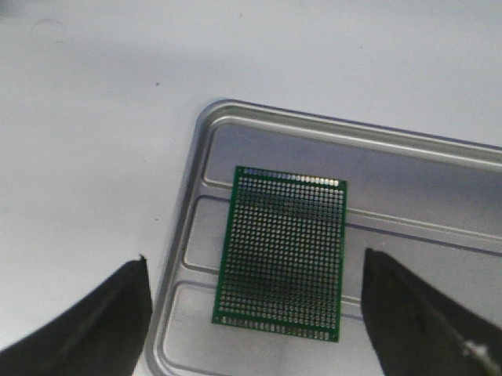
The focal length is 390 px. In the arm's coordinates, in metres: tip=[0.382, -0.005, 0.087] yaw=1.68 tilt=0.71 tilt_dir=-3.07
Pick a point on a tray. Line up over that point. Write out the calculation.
Tray: pixel (426, 192)
Going straight down, the gripper lands at: (253, 298)
Offset right in the image ≈ 0.092 m
Offset up in the image ≈ 0.053 m
Image right, in the arm's axes = (cos(yaw), sin(yaw)) = (cos(1.68), sin(1.68)) = (-0.109, 0.994)
Image up, in the arm's axes = (-sin(yaw), cos(yaw)) = (-0.994, -0.109)
Move = offset right × image right + offset up × image up = 0.092 × (-0.109, 0.994) + 0.053 × (-0.994, -0.109) = (-0.063, 0.086) m
Goal = tip + move = (0.382, -0.005) + (-0.063, 0.086) = (0.319, 0.081) m
Length of the move = √((-0.063)² + 0.086²) = 0.107 m
Lined up before the move (within 0.02 m)? 0.107 ≥ 0.02, so no
